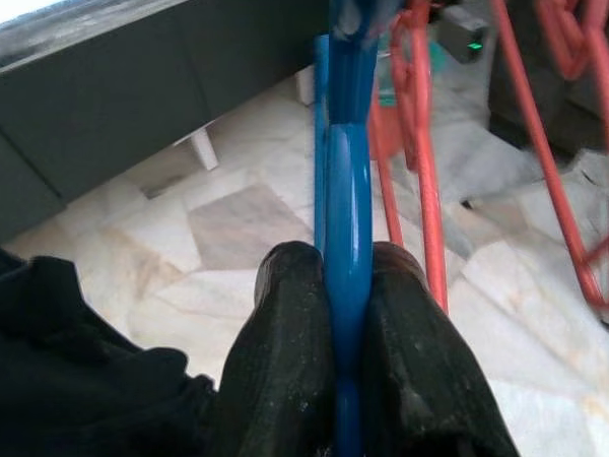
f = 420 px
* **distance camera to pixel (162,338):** 91.9 cm
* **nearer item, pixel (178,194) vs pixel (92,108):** Pixel (92,108)
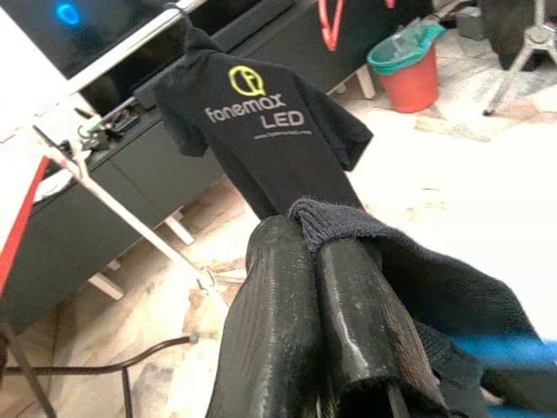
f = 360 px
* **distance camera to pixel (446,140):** 124.5 cm
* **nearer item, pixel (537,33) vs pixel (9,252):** Pixel (9,252)
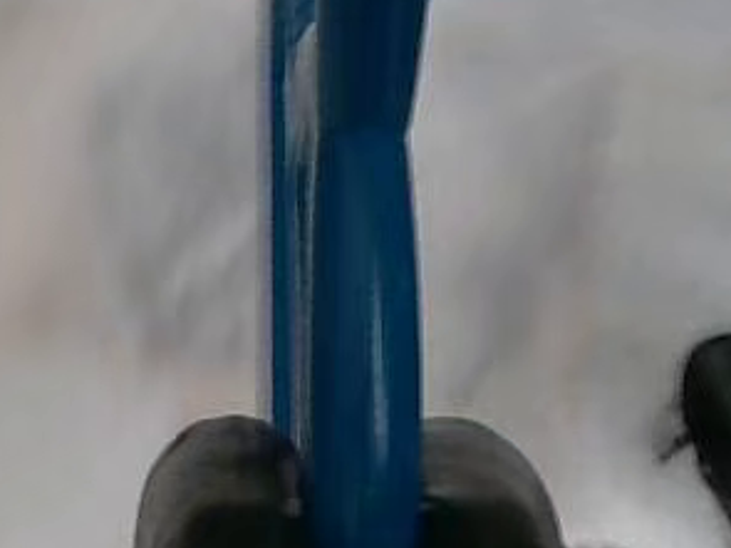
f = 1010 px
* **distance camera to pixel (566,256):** 67.9 cm
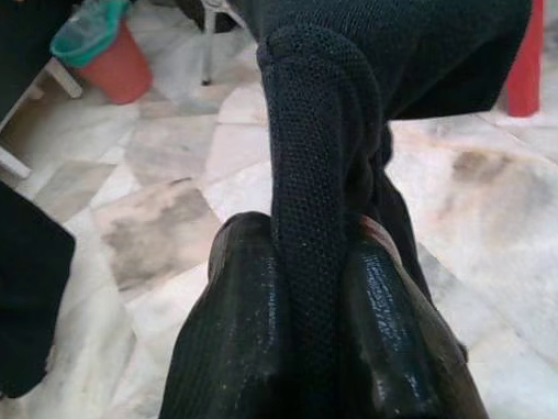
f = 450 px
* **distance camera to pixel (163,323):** 101.9 cm
